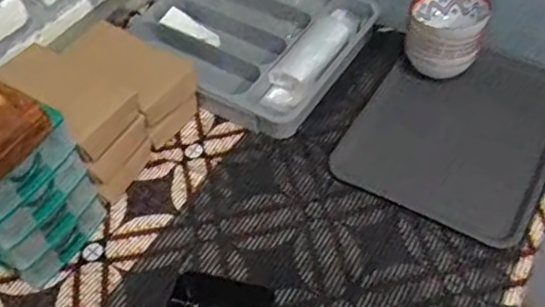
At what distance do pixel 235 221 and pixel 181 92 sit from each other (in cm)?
23.5

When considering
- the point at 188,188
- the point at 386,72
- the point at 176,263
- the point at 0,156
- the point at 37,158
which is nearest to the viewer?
the point at 0,156

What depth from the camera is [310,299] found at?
738 mm

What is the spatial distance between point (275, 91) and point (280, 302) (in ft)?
1.156

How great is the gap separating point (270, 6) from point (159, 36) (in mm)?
203

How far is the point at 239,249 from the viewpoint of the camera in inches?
31.26

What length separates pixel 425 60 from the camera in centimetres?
94.1

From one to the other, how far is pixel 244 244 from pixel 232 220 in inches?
1.80

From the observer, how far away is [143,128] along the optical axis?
85.6 centimetres

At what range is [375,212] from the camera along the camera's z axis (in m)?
0.810

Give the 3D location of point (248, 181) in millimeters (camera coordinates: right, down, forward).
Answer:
(-35, 42, 869)

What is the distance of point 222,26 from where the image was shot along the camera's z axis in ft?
3.458

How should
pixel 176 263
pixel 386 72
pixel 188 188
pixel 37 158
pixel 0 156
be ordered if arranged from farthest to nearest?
pixel 386 72 → pixel 188 188 → pixel 176 263 → pixel 37 158 → pixel 0 156

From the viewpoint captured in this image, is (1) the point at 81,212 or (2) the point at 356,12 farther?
(2) the point at 356,12

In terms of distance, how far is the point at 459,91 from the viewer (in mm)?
982

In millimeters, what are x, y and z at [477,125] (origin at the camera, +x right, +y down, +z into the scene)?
(361, -50, 1010)

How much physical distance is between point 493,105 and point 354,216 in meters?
0.352

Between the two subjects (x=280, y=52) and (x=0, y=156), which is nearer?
(x=0, y=156)

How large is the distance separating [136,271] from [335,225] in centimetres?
27.2

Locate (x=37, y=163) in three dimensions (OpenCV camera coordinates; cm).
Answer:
(-26.3, 1.1, 68.0)

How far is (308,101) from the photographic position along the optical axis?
0.937m

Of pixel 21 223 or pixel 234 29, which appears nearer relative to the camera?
pixel 21 223

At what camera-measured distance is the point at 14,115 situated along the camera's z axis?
63.0 cm
